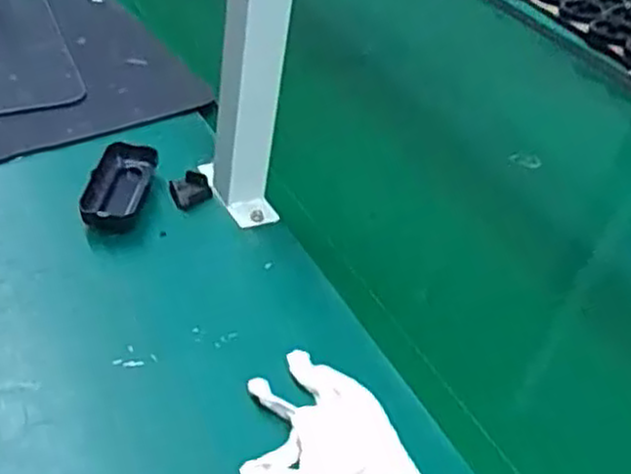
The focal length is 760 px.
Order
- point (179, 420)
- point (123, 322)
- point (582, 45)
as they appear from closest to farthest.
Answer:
point (179, 420), point (123, 322), point (582, 45)

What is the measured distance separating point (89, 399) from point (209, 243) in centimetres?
19.1

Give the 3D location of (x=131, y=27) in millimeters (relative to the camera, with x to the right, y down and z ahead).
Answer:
(-234, -262, 931)

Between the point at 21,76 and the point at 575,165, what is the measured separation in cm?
70.2

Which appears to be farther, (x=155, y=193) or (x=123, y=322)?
(x=155, y=193)

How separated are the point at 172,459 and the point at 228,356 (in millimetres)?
99

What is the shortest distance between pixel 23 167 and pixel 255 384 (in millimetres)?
346

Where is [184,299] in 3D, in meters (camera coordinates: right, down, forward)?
(-0.107, 0.051, 0.598)

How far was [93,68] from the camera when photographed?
0.848 metres

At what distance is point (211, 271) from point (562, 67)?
25.84 inches

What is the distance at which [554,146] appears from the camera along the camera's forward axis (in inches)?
42.53

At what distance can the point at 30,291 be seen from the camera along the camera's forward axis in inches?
22.96

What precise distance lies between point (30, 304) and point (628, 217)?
74.4 cm

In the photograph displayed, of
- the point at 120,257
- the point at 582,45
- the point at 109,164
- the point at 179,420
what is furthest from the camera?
the point at 582,45

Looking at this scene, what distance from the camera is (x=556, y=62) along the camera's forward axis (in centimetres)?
109.9

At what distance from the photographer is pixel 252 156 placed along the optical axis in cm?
68.6

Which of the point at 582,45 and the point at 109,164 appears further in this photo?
the point at 582,45

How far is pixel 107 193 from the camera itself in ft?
2.226

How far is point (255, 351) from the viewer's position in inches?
22.41

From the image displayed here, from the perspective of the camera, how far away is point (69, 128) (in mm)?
737

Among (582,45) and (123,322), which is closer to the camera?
(123,322)

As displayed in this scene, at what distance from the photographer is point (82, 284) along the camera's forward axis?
1.959ft

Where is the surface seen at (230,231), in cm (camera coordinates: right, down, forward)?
(-7.9, -0.5, 67.4)
